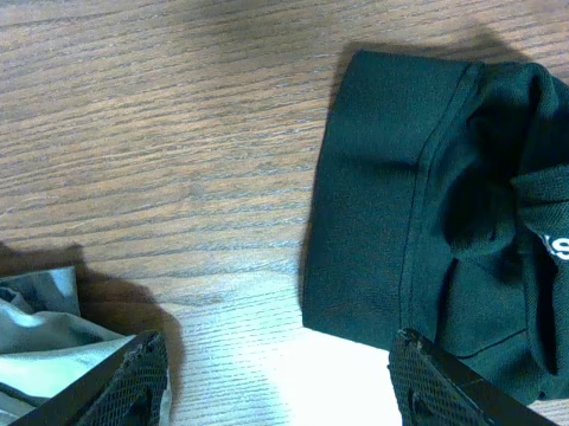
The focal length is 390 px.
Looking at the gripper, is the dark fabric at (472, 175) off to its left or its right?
The answer is right.
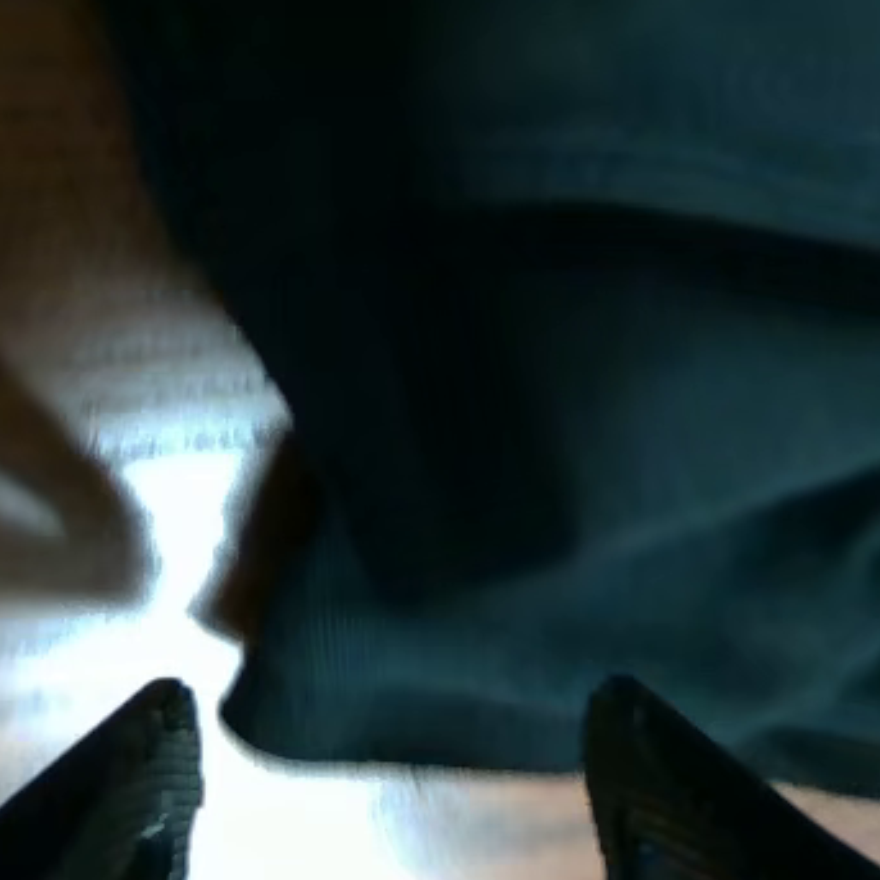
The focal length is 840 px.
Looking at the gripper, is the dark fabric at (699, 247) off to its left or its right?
The answer is right.
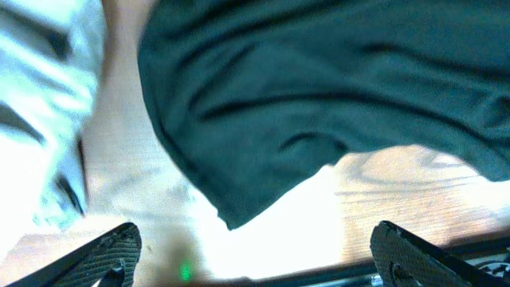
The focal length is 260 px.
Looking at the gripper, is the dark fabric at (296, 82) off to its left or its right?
The answer is right.
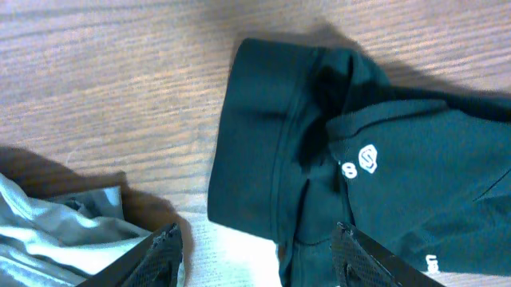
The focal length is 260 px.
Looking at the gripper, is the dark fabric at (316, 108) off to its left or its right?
The answer is right.
